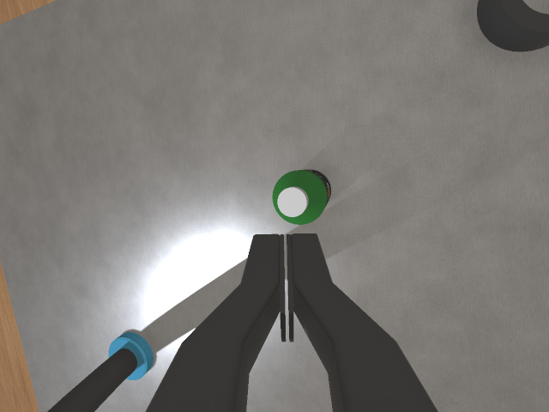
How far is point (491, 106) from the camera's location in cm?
32.9

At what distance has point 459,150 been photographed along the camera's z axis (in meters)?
0.344

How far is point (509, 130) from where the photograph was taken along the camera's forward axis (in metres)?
0.327

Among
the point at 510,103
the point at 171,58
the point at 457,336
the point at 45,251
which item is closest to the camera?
the point at 510,103

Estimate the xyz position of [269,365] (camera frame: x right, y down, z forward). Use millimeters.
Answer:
(-8, 272, 459)

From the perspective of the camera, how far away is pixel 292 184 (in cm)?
28.8

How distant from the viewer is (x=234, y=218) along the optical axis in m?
0.438

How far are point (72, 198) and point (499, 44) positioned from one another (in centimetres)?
70.9

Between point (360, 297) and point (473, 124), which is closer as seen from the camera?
point (473, 124)

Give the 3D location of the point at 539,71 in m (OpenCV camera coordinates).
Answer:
(0.308, -0.156, 0.312)

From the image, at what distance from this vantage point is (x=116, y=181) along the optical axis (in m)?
0.488

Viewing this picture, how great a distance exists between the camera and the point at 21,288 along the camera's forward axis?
23.42 inches

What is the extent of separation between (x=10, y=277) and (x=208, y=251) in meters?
0.501

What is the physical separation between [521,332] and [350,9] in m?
0.482

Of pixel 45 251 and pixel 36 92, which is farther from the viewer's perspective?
pixel 45 251

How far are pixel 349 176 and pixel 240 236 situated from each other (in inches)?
7.69

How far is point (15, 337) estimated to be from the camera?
192.7 centimetres
